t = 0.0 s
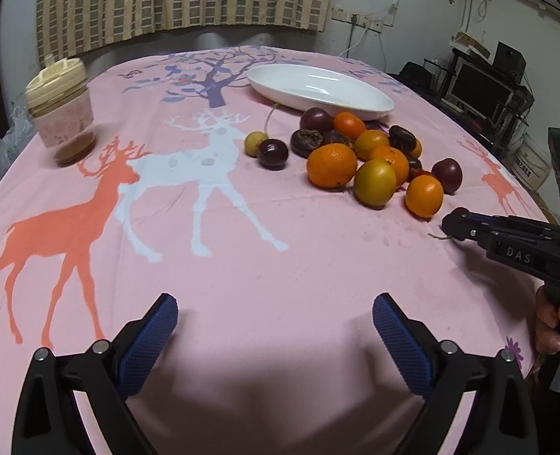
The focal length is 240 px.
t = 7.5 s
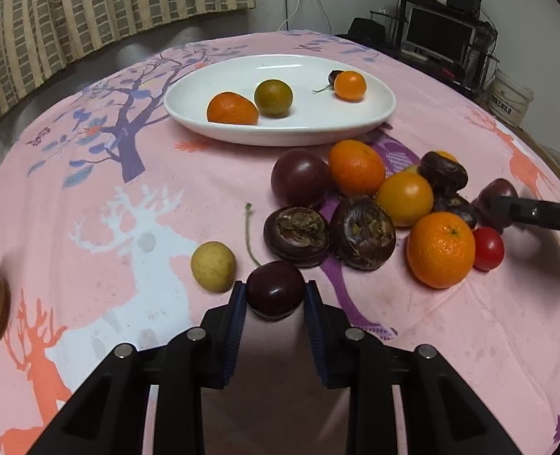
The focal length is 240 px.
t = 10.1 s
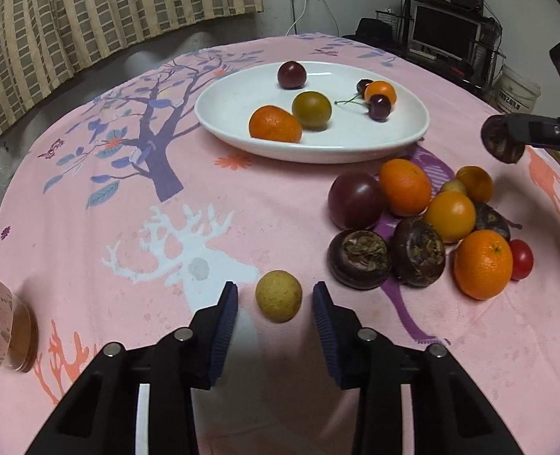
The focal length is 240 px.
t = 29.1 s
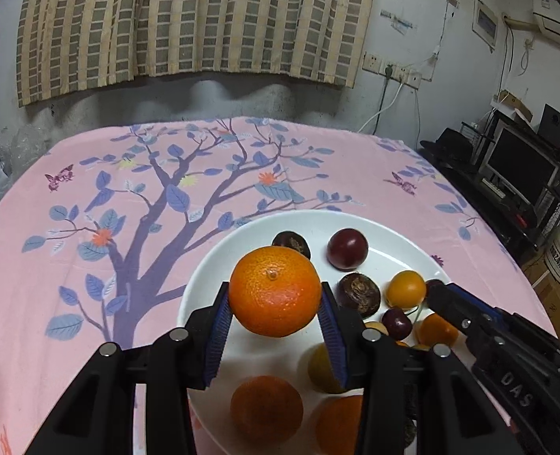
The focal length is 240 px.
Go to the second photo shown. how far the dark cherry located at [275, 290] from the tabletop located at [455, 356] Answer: 4.4 inches
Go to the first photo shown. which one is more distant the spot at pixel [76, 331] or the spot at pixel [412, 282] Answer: the spot at pixel [412, 282]
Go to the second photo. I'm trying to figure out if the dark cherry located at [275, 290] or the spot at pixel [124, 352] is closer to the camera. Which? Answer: the spot at pixel [124, 352]
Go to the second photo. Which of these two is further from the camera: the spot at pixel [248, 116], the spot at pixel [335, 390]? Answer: the spot at pixel [248, 116]
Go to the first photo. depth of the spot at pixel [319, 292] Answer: 5.6 inches
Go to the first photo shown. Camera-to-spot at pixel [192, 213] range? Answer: 6.8 inches
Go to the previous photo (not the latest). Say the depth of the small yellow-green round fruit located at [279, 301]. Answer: 4.5 inches
